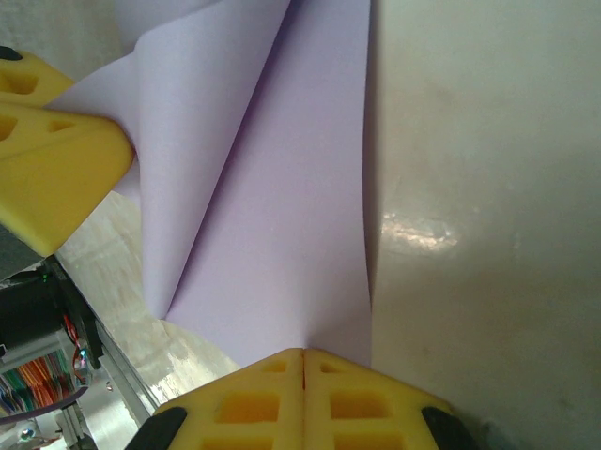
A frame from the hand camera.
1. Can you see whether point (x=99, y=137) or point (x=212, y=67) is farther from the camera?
Point (x=99, y=137)
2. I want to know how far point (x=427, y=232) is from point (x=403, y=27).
0.030 m
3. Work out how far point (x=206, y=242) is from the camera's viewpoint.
0.113 m
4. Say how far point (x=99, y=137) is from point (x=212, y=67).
0.047 m
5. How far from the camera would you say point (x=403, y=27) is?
0.051 m
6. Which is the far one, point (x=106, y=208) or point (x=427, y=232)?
Point (x=106, y=208)
